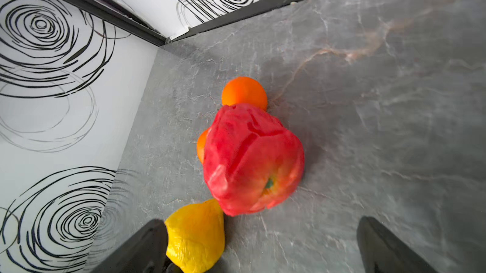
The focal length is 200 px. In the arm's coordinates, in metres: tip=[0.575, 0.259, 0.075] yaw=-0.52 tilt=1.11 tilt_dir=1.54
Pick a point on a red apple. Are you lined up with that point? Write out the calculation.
Red apple: at (254, 153)
Where the gripper would land if it went straight down: (326, 225)
Error right in the image ~ -0.011 m
Error up in the image ~ 0.036 m
Image right, in the arm's axes = (cos(yaw), sin(yaw)) = (cos(-0.52), sin(-0.52)) = (0.868, -0.497)
Image up, in the arm's axes = (-sin(yaw), cos(yaw)) = (0.497, 0.868)
Move = error right * image right + error up * image up = -0.011 * (0.868, -0.497) + 0.036 * (0.497, 0.868) = (0.008, 0.037) m
New position = tip + move = (0.575, 0.259) + (0.008, 0.037) = (0.583, 0.296) m
Distance to move = sqrt(0.008**2 + 0.037**2) = 0.038 m
Lined up (within 0.02 m)? 0.038 >= 0.02, so no
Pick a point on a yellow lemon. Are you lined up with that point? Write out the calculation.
Yellow lemon: at (196, 247)
Where the gripper would land if it went straight down: (326, 225)
Error right in the image ~ -0.098 m
Error up in the image ~ -0.017 m
Image right, in the arm's axes = (cos(yaw), sin(yaw)) = (cos(-0.52), sin(-0.52)) = (0.868, -0.497)
Image up, in the arm's axes = (-sin(yaw), cos(yaw)) = (0.497, 0.868)
Move = error right * image right + error up * image up = -0.098 * (0.868, -0.497) + (-0.017) * (0.497, 0.868) = (-0.094, 0.034) m
New position = tip + move = (0.575, 0.259) + (-0.094, 0.034) = (0.481, 0.293) m
Distance to move = sqrt((-0.094)**2 + 0.034**2) = 0.100 m
Lined up (within 0.02 m)? 0.100 >= 0.02, so no
